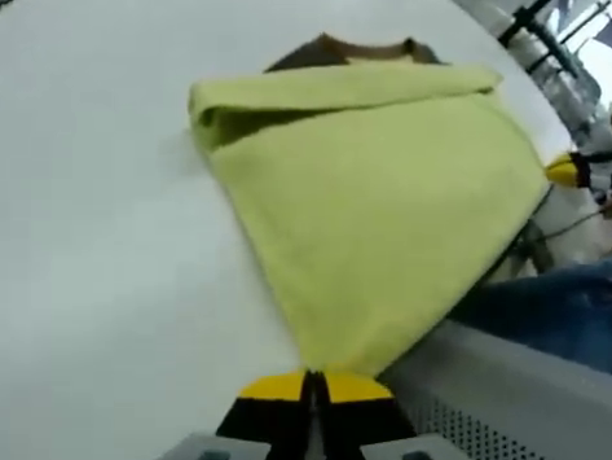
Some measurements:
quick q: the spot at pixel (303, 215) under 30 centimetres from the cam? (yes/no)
yes
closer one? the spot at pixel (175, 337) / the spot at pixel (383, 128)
The spot at pixel (175, 337).
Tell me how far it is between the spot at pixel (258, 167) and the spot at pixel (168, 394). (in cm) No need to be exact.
12 centimetres or so.
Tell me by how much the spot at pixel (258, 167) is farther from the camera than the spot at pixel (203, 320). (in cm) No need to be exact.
3 centimetres, approximately.
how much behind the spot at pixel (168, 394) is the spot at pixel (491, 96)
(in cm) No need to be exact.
The spot at pixel (491, 96) is 16 centimetres farther back.
